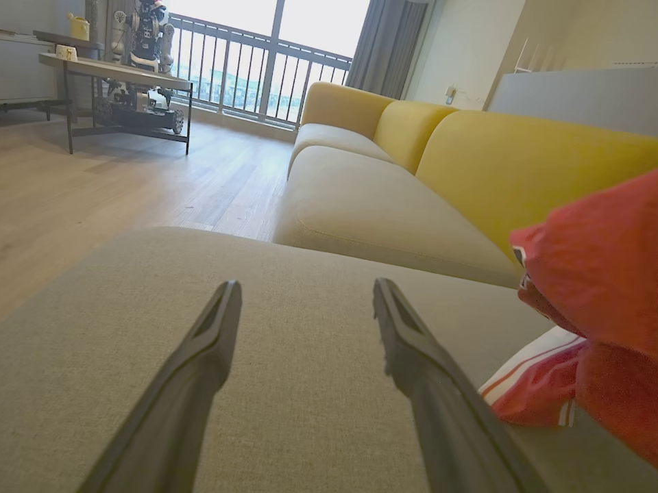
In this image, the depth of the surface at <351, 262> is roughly 20.0 in.
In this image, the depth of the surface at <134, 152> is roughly 80.2 in.
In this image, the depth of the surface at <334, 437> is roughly 9.2 in.
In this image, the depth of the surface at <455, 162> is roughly 53.9 in.
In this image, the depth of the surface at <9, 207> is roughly 43.2 in.
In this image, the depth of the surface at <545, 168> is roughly 34.7 in.
